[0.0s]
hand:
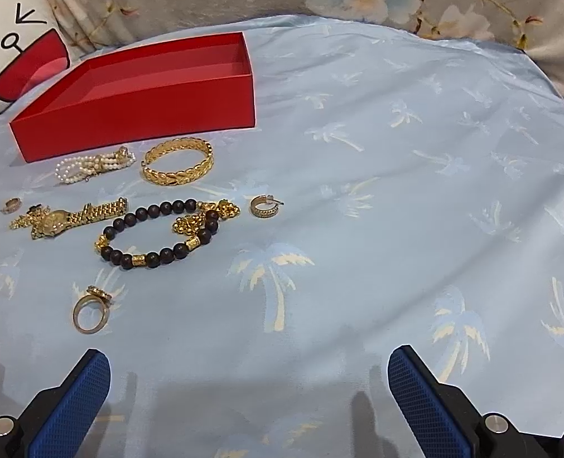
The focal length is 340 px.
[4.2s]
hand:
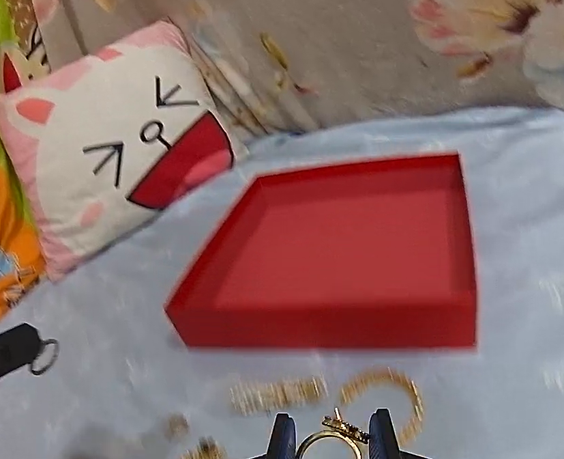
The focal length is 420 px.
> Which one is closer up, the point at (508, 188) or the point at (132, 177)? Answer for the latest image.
the point at (508, 188)
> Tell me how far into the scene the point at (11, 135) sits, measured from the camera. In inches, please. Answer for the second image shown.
23.0 inches
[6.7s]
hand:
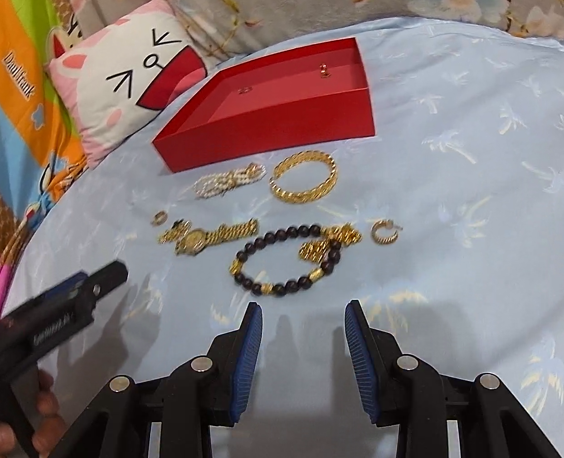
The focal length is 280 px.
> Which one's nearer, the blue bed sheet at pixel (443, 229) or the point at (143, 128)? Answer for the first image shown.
the blue bed sheet at pixel (443, 229)
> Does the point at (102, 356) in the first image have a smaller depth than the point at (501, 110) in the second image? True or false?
true
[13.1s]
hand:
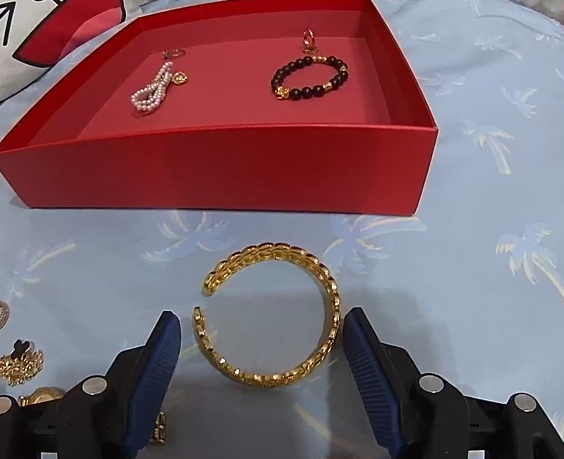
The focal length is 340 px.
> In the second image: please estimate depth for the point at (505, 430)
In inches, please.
8.0 inches
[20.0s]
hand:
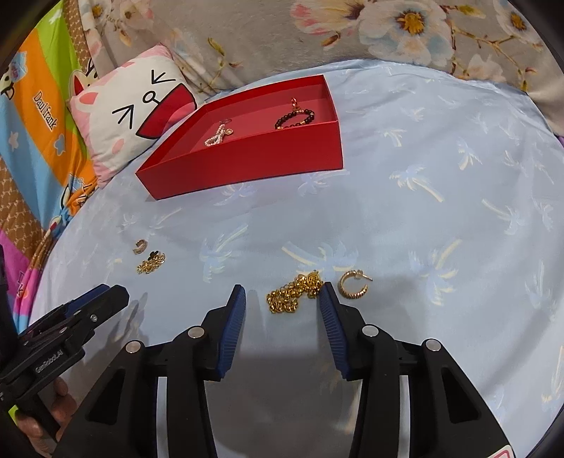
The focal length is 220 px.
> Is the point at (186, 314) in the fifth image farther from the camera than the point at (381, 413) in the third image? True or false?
true
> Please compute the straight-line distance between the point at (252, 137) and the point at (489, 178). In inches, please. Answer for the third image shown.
8.6 inches
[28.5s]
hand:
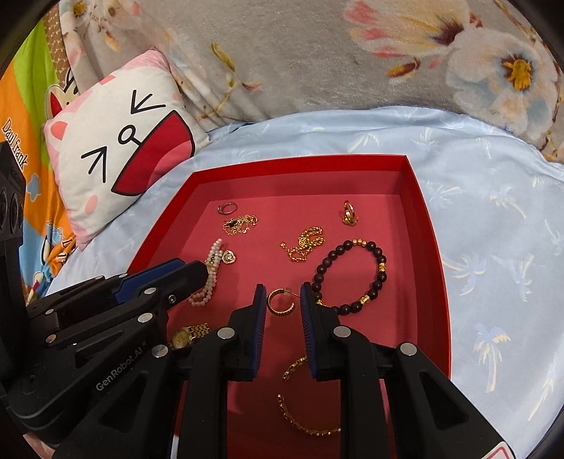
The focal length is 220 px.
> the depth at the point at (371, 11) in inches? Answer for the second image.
20.2 inches
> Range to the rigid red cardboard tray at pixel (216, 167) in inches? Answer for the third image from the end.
5.6 inches
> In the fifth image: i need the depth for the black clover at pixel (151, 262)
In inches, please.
7.1 inches
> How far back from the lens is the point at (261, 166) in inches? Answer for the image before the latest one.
8.0 inches
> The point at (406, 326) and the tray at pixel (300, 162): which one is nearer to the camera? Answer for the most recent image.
the point at (406, 326)
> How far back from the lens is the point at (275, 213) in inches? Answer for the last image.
9.0 inches
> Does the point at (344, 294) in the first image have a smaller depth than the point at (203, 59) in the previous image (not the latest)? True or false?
true
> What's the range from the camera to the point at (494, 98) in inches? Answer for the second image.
20.6 inches
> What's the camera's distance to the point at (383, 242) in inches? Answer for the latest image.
6.9 inches
